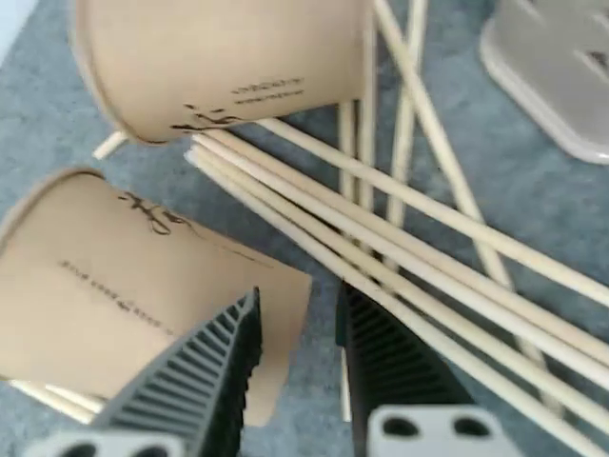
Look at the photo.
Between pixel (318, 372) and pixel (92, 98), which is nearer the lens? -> pixel (318, 372)
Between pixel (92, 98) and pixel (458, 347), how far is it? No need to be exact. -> 19 cm
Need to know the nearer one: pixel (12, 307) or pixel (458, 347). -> pixel (12, 307)
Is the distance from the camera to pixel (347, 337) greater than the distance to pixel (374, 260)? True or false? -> false
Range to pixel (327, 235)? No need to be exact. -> 16 cm
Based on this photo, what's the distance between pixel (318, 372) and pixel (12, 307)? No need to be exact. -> 10 cm
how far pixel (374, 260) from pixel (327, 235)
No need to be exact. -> 2 cm
